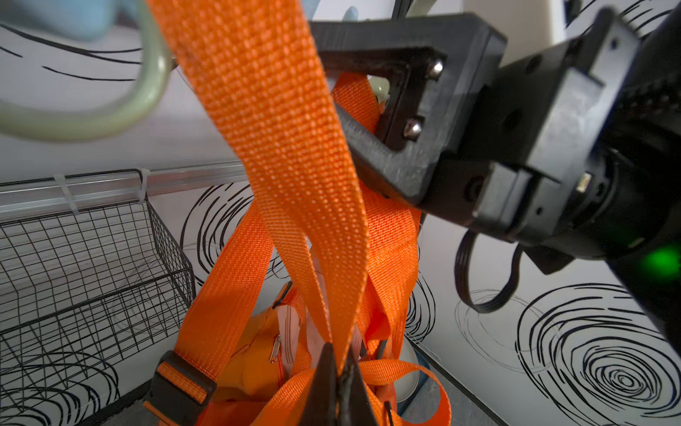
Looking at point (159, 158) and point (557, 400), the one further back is point (557, 400).
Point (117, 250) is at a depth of 13.9 in.
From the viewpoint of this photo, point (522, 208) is 2.8 in away.
